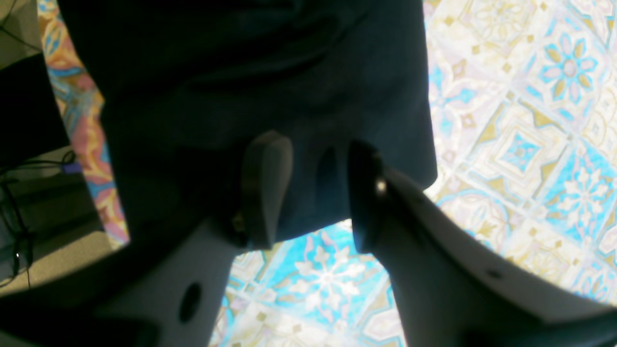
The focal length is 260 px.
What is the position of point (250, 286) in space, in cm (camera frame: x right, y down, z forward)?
(-4.9, 9.4, 22.1)

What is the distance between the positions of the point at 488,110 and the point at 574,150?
0.102m

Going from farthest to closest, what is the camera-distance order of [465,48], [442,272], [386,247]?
[465,48]
[386,247]
[442,272]

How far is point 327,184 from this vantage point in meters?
0.194

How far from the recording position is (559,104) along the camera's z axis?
23.7 centimetres

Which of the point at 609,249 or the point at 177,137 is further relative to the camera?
the point at 609,249

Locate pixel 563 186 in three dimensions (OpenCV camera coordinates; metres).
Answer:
(0.244, 0.012, 0.250)

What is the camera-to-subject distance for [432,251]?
62mm

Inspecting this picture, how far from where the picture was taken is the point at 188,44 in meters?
0.164

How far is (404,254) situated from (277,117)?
131mm

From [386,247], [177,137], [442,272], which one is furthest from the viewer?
[177,137]

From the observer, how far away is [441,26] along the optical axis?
21.3cm

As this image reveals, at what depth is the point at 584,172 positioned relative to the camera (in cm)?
25.1

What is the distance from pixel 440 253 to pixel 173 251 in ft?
0.201

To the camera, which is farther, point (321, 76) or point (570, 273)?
point (570, 273)

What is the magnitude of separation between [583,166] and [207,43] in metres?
0.347

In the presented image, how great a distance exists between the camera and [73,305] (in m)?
0.044

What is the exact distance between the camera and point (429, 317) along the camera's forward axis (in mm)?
68

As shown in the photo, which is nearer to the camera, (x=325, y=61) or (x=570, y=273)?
(x=325, y=61)

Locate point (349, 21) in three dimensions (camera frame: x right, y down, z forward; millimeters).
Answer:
(27, -103, 177)

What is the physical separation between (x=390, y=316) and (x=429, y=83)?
0.687 feet

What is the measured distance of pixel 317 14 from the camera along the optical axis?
0.174 metres

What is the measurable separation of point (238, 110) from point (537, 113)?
26.0 cm
